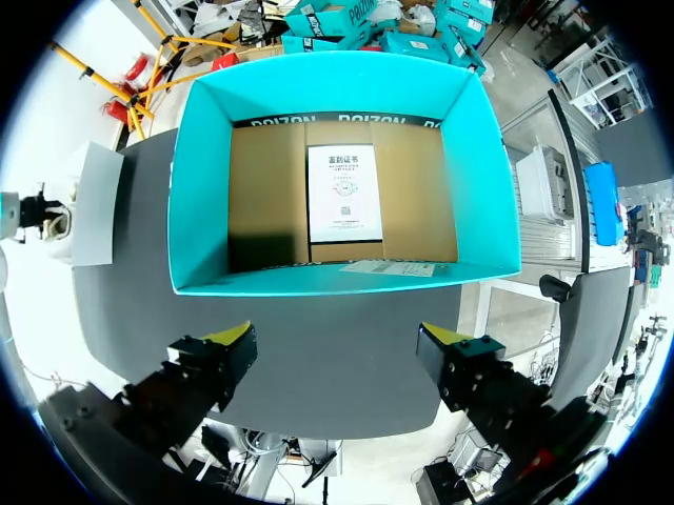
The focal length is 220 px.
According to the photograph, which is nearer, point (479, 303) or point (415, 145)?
point (415, 145)

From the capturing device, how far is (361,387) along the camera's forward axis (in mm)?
354

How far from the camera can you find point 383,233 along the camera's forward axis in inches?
13.55

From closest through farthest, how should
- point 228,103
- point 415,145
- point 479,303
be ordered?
1. point 228,103
2. point 415,145
3. point 479,303

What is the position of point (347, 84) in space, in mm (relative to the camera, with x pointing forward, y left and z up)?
(250, -12, 237)

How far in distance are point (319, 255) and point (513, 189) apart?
0.958ft

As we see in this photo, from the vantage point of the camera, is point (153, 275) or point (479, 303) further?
point (479, 303)

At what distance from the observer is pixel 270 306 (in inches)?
13.77

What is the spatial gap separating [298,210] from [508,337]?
158.8 centimetres

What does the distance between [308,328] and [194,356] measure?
0.998 feet

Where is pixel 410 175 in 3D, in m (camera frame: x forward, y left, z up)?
(0.342, -0.119, 0.127)

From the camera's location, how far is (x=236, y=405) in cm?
35.0

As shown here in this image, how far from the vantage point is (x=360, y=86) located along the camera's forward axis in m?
0.255

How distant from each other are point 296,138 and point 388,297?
12.23 inches

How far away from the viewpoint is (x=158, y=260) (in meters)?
0.347

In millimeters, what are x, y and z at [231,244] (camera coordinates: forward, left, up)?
(339, 179, 10)

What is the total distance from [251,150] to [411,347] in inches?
17.69

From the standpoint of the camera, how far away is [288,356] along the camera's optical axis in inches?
13.81

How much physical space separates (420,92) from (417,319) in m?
0.372

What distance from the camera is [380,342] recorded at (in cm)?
35.3

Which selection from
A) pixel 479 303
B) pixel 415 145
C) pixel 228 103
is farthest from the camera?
pixel 479 303

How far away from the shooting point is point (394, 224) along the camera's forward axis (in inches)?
13.55
